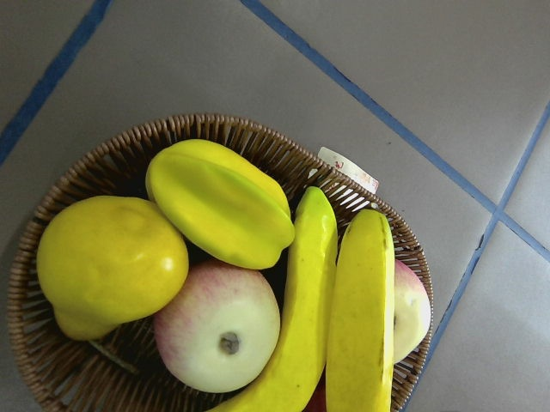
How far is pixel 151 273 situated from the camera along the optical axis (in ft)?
0.695

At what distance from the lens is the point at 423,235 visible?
382 mm

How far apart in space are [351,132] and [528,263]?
0.273 m

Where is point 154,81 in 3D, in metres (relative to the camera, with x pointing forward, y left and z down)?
(0.277, 0.085, -0.086)

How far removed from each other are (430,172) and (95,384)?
0.325 m

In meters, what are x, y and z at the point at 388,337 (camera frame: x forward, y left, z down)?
(0.237, -0.067, 0.079)

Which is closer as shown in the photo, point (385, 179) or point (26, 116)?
point (26, 116)

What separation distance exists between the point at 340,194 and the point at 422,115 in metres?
0.132

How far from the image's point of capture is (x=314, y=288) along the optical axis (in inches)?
10.36

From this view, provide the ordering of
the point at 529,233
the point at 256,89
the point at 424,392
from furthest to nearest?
the point at 529,233 → the point at 424,392 → the point at 256,89

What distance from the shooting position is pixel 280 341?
25.5cm

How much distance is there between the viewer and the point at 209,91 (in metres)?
0.292

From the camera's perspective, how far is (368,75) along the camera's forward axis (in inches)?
13.47

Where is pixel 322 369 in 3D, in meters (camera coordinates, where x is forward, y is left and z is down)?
(0.257, -0.030, 0.107)

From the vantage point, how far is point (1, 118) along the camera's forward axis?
24.5 centimetres

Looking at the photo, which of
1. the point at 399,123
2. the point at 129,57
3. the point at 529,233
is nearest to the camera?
the point at 129,57

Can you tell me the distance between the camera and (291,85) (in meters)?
0.316

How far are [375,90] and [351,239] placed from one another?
0.154 metres

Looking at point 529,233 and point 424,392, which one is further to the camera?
point 529,233

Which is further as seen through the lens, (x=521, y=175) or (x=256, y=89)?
(x=521, y=175)

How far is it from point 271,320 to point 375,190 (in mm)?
165

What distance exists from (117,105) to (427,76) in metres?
0.270

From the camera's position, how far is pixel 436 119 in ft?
1.231
